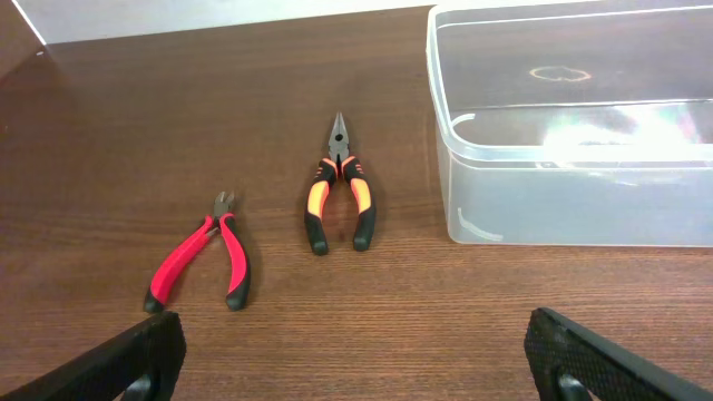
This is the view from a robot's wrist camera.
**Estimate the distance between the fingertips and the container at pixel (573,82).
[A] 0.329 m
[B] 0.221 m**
A

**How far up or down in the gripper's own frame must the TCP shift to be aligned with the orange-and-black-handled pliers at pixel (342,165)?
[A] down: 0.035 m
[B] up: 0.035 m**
A

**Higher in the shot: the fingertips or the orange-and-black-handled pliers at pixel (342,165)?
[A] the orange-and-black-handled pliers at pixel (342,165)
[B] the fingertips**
A

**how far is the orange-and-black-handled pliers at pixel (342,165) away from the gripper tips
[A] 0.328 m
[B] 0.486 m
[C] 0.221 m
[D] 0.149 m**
C

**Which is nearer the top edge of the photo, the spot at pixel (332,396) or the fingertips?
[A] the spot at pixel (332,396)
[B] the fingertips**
B

